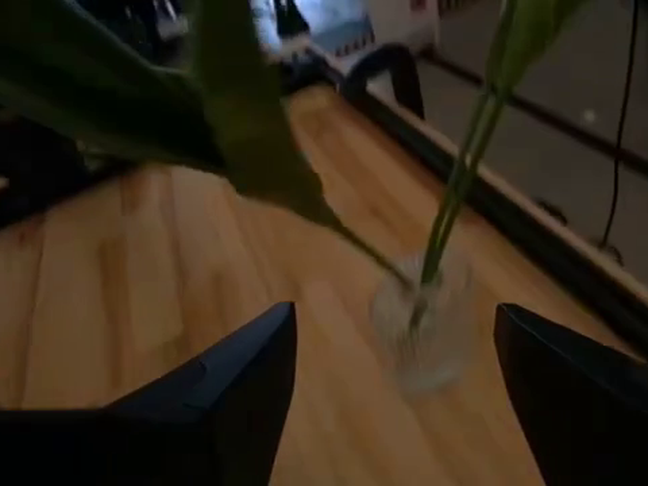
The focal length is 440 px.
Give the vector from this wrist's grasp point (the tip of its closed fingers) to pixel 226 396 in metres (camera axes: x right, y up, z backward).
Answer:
(-0.033, -0.003, 0.044)

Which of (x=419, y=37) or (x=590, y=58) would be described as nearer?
(x=590, y=58)

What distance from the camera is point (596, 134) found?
5.336ft

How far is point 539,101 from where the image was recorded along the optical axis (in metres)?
1.866

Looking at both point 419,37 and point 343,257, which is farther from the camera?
point 419,37

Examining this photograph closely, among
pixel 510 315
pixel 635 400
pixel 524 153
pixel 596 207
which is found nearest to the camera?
pixel 635 400

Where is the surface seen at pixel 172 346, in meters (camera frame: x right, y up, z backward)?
(-0.118, -0.081, -0.353)

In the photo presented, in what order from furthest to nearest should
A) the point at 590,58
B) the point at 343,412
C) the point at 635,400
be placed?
1. the point at 590,58
2. the point at 343,412
3. the point at 635,400

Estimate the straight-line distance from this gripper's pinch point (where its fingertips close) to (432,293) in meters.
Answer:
0.128

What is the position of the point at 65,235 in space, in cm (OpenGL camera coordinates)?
(-28.8, 0.8, -51.3)

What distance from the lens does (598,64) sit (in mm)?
1941

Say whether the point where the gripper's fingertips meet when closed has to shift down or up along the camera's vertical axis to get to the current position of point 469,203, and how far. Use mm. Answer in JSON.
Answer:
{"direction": "up", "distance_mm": 52}

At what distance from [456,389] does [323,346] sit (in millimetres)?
96

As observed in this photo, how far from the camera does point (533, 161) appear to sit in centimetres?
161.8

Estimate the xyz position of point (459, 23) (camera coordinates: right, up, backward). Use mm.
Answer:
(833, 1346, -2637)

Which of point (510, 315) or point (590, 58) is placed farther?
point (590, 58)

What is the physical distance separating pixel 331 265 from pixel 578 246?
184mm

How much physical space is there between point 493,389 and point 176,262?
299 millimetres

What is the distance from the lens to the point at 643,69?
1824 millimetres

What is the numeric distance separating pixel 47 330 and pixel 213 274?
6.21 inches

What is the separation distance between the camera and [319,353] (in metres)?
0.308

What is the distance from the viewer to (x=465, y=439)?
240mm

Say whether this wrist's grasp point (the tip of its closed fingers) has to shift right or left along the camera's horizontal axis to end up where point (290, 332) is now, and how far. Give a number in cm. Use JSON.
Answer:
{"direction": "left", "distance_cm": 2.6}

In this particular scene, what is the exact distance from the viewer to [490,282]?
30.6cm

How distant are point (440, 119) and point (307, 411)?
1911 mm

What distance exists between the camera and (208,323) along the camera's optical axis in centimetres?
35.9

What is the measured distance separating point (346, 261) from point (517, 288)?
13.4cm
